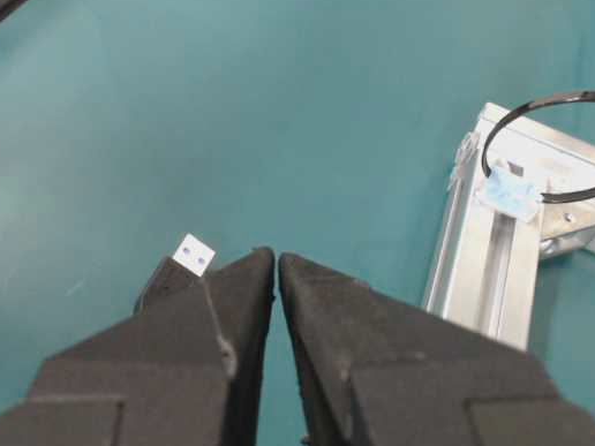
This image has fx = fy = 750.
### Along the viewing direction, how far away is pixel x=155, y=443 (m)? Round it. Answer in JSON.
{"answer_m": 0.07}

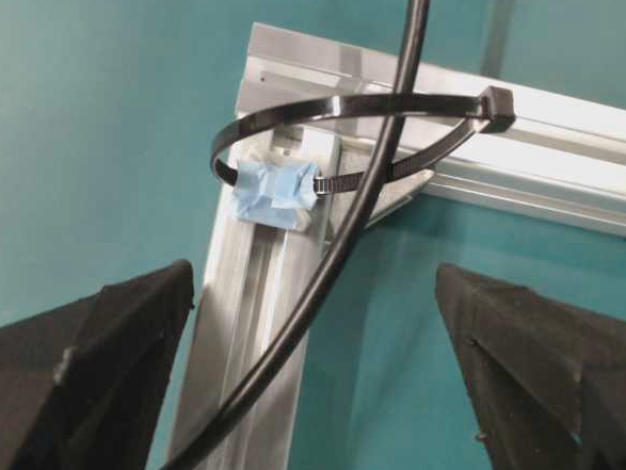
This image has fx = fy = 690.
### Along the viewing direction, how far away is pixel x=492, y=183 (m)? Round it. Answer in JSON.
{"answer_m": 0.18}

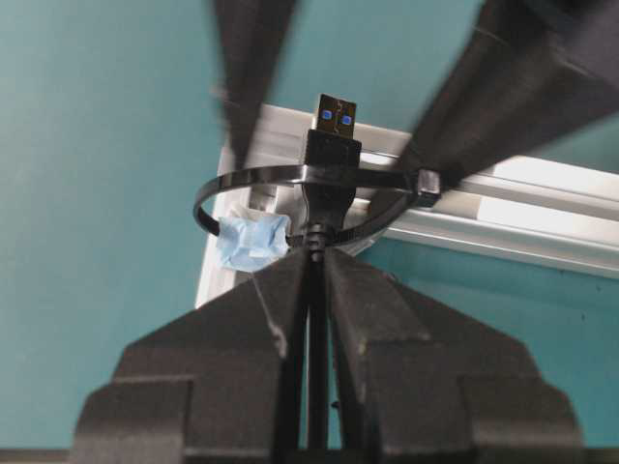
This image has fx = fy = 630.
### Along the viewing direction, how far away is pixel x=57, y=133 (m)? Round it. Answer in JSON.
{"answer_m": 0.21}

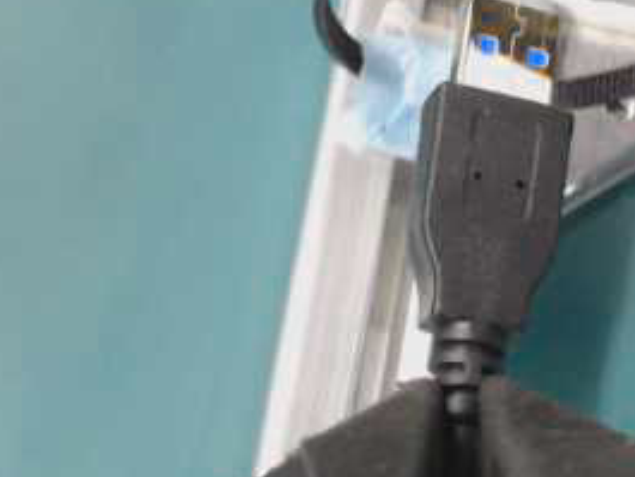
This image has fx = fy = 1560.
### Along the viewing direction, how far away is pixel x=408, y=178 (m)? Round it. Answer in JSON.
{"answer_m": 0.20}

